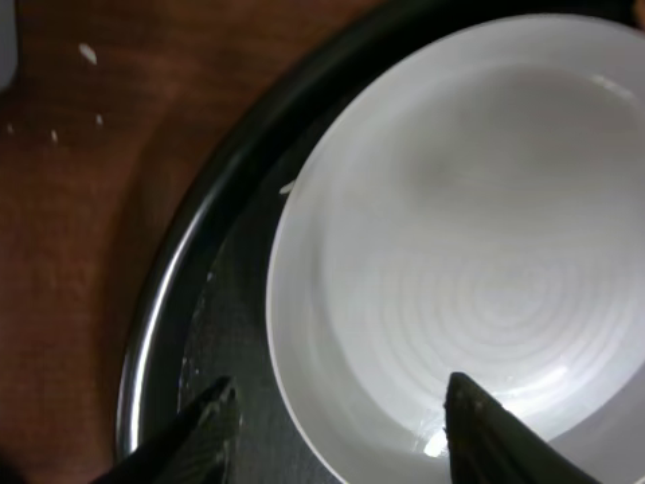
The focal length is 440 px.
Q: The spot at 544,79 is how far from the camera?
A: 15.0 cm
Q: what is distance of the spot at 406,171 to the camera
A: 15.5 cm
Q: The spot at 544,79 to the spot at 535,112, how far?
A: 1.1 cm
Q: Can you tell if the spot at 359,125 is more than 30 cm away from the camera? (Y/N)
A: N
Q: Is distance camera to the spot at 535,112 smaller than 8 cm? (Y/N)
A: N
